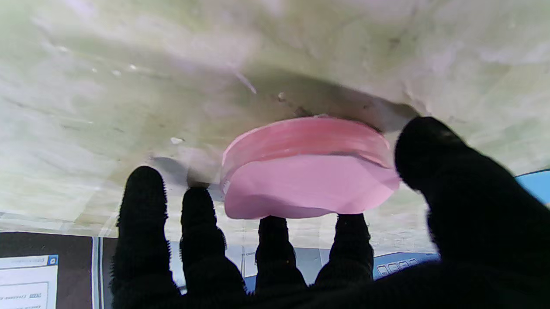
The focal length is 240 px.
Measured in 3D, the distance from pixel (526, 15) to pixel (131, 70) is 11.1 centimeters.
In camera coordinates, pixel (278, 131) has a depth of 9.5 centimeters.
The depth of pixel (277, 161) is 9.1 centimeters.
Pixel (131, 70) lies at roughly 7.3 centimeters from the camera.
